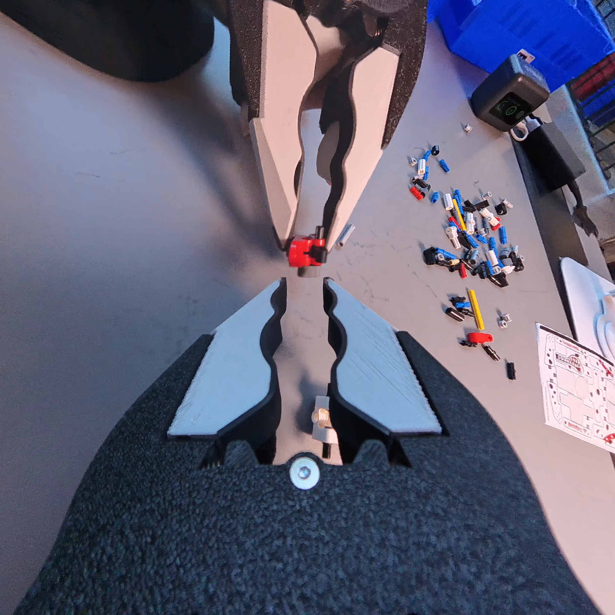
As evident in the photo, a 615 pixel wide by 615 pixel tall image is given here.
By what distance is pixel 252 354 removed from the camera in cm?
8.6

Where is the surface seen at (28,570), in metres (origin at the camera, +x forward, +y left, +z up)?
(0.099, 0.107, -0.101)

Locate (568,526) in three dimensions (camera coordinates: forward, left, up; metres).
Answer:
(0.218, -0.220, -0.185)

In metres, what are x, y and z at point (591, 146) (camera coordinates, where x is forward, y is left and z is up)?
(3.091, -3.406, 1.928)

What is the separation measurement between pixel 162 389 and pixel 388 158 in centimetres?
28.7

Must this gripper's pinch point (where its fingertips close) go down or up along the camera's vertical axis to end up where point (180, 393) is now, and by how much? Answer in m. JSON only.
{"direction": "down", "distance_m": 0.039}

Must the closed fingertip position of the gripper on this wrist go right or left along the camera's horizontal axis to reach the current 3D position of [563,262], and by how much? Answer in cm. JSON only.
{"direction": "right", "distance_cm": 34.7}

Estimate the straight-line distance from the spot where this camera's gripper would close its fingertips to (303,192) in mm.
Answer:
96

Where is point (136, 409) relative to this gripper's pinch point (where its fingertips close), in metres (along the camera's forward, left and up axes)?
(-0.085, 0.045, -0.041)

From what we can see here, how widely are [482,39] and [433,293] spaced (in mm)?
444

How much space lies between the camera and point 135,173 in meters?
0.158

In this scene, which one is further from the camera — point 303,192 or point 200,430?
point 303,192

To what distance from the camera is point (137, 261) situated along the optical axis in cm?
14.5

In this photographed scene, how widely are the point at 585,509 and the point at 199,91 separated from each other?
47.9cm

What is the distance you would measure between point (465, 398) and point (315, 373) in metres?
0.106

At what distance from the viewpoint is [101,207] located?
0.475ft

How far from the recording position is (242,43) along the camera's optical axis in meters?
0.107

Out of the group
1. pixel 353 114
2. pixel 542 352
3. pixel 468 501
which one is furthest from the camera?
pixel 542 352

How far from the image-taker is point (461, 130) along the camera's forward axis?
1.135 feet

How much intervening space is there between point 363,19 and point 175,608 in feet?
0.650

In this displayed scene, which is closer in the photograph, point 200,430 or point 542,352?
point 200,430

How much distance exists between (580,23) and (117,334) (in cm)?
70.0

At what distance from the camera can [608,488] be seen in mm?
255

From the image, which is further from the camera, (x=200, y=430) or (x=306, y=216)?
(x=306, y=216)

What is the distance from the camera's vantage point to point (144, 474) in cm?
5.5

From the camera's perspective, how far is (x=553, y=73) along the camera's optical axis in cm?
45.3

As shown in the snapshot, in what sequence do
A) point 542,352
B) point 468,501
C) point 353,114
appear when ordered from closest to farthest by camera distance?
point 468,501, point 353,114, point 542,352
